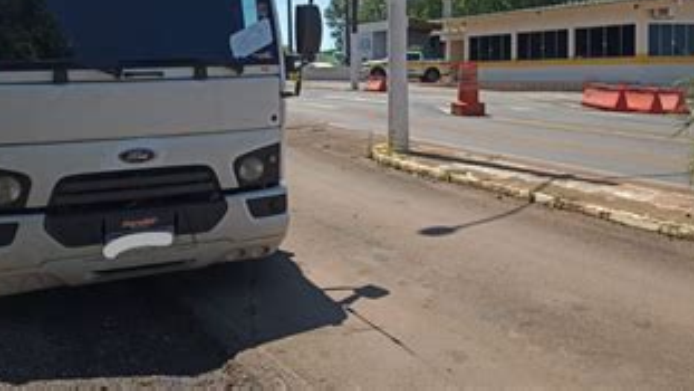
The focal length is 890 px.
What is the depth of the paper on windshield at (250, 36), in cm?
613.3
